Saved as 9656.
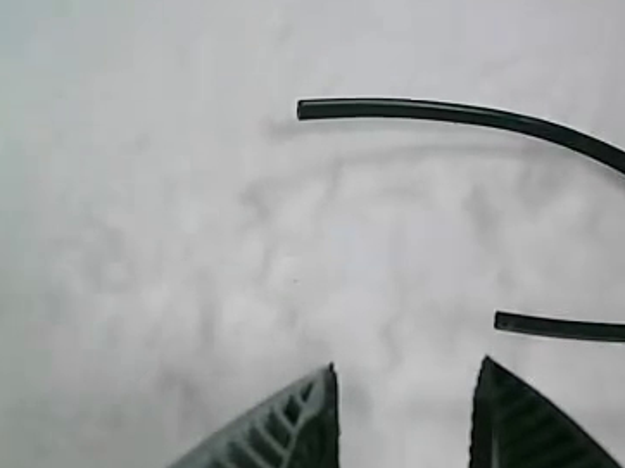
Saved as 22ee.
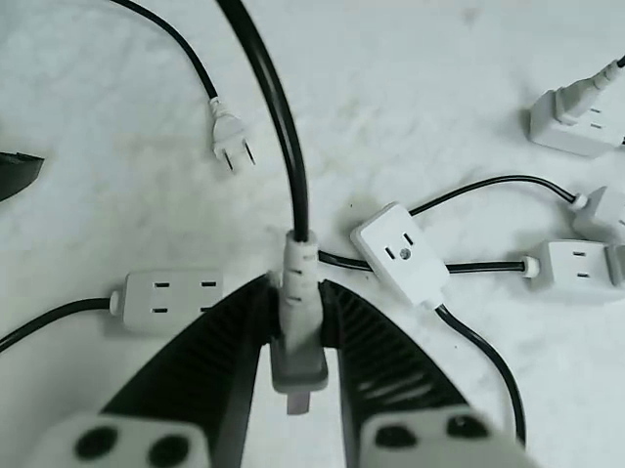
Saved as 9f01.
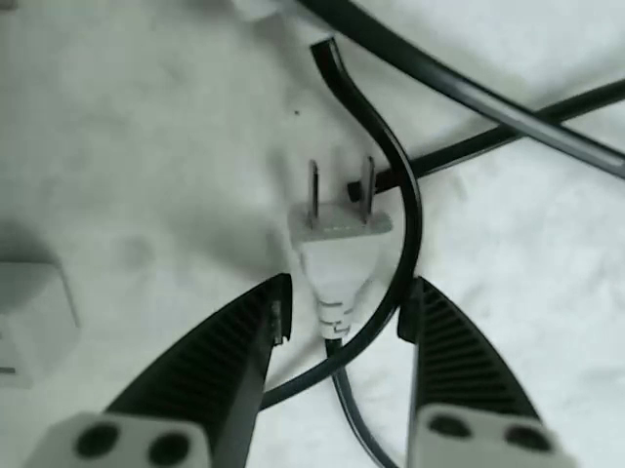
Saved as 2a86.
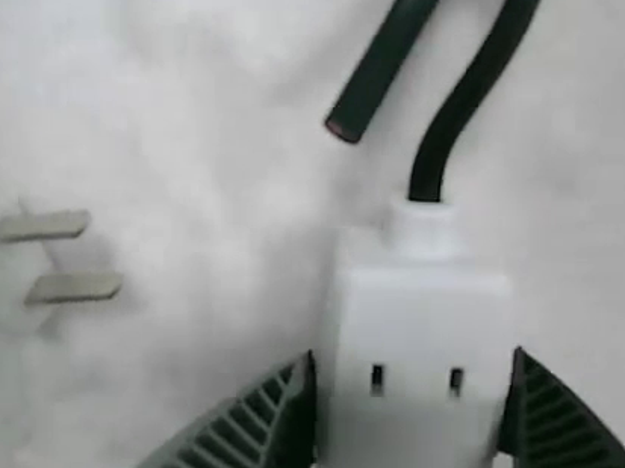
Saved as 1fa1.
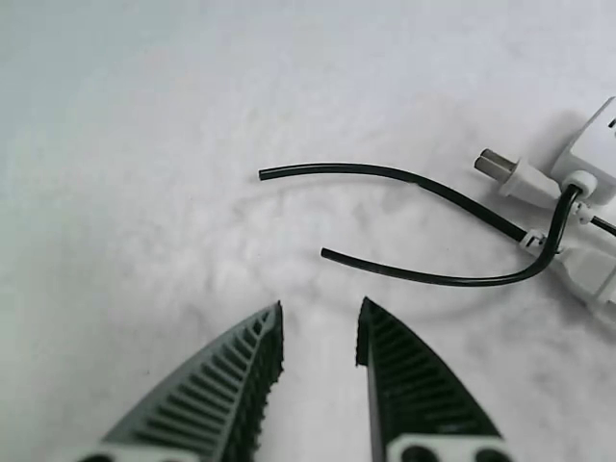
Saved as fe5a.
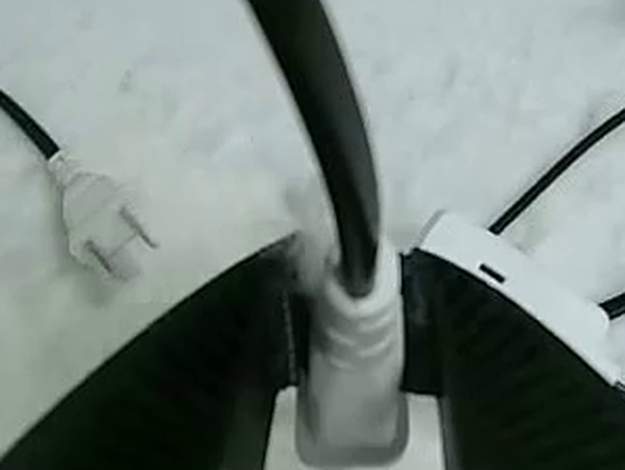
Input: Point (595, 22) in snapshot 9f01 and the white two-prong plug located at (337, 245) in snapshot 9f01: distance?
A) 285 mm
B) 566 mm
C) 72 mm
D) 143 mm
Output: C
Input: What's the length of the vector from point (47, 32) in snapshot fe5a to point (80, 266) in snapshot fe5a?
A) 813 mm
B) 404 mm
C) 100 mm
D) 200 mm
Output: C
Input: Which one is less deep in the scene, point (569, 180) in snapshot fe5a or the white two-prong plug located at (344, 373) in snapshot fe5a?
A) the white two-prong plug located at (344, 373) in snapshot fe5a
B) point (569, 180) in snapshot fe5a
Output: A
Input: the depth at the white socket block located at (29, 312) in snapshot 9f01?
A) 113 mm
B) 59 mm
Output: A
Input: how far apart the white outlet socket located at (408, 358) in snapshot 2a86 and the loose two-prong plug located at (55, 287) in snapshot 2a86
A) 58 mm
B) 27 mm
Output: A
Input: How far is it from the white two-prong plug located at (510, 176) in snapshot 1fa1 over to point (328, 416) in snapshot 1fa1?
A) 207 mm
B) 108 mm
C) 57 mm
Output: B
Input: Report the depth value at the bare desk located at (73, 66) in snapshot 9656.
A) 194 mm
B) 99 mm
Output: A
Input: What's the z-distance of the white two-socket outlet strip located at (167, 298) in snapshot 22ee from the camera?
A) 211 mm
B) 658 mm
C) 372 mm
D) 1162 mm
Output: A
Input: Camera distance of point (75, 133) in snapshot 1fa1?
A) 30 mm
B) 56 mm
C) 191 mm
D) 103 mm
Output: C
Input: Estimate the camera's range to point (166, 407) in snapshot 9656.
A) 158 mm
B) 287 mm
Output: A
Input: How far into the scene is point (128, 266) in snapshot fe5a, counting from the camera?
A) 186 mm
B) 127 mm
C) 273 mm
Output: C
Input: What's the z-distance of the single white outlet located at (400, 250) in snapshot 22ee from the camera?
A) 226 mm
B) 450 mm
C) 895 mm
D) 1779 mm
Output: A
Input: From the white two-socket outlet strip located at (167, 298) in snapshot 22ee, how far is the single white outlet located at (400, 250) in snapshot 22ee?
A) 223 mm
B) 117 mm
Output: B
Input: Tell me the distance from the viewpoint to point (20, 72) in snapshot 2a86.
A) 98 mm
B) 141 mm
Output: A
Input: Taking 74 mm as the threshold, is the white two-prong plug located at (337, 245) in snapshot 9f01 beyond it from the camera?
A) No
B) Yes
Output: B
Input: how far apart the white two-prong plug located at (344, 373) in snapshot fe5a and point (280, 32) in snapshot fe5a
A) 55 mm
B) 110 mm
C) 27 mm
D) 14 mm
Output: A
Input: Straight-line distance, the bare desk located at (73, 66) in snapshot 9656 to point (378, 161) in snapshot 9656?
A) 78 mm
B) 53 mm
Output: A
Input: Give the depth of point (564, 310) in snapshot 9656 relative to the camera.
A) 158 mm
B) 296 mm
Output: A
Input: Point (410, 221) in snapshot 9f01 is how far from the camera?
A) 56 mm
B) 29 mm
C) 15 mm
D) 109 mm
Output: D
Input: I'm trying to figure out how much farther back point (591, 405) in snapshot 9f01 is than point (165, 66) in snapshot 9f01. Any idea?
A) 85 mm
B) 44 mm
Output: B
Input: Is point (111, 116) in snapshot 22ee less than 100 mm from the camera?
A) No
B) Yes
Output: A
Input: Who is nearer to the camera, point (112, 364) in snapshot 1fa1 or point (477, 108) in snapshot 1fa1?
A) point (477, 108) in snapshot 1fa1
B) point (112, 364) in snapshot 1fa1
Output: B
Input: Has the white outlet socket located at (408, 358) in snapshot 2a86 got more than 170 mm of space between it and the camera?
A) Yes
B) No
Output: B
